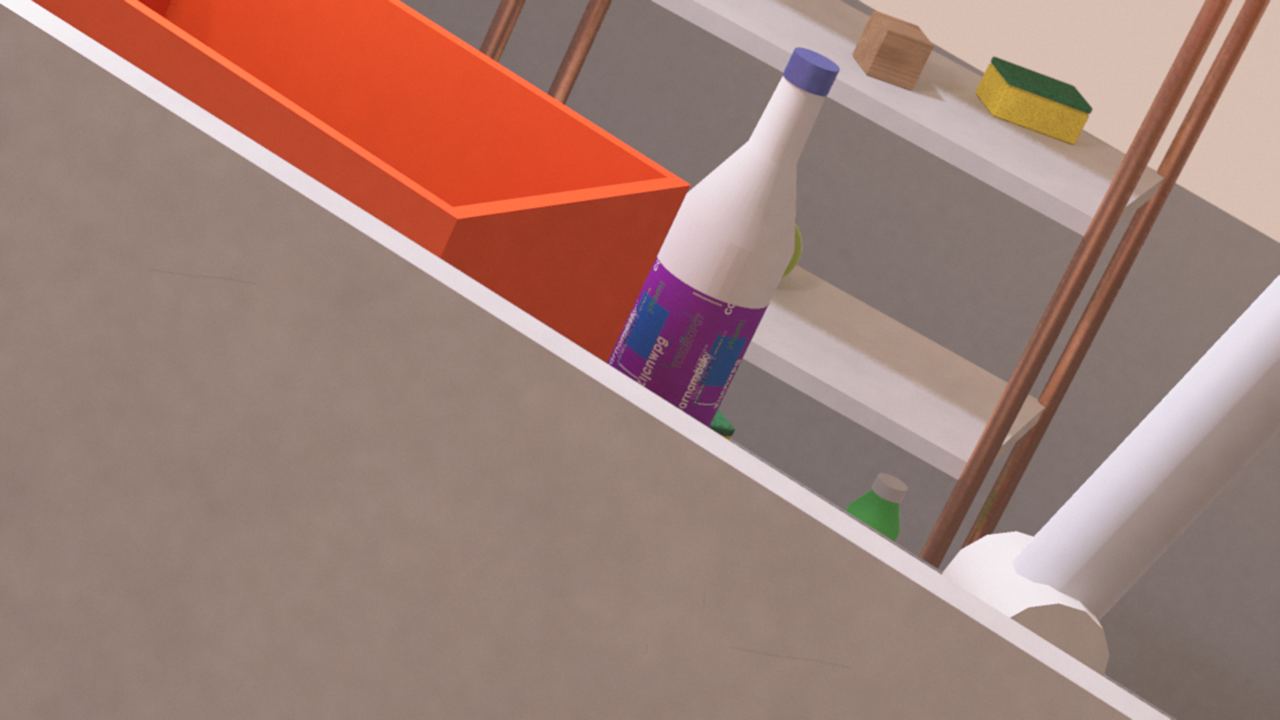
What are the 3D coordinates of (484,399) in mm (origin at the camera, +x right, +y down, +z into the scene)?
(-58, 15, 1372)

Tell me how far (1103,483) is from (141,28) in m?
0.581

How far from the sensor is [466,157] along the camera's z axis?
7.269 feet

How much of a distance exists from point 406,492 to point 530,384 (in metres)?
0.070

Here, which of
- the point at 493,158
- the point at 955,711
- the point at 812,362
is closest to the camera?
the point at 955,711

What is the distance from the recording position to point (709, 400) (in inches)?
88.75

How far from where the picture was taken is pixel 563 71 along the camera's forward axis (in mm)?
3459

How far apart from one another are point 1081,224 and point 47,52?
173.6 cm

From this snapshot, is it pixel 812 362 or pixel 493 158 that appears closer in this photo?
pixel 493 158

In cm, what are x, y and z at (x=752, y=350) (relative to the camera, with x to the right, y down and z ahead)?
(9.7, -0.8, 318.6)

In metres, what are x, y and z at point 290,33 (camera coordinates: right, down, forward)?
(-0.215, -0.201, 2.267)

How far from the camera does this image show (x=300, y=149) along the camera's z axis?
6.472 ft

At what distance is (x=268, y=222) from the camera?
4.602 feet

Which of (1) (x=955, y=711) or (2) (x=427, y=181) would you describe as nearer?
(1) (x=955, y=711)

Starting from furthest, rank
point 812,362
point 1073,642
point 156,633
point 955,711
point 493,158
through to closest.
point 812,362 > point 493,158 > point 1073,642 > point 156,633 > point 955,711

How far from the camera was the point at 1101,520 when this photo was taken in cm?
200.8

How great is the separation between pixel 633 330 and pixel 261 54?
11.35 inches

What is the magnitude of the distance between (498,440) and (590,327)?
77.8cm

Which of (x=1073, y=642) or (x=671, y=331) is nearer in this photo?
(x=1073, y=642)

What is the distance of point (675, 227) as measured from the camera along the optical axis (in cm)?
222.9

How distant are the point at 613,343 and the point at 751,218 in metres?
0.113

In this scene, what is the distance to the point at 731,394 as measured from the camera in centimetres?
456.1

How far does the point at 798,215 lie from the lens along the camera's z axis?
5354mm
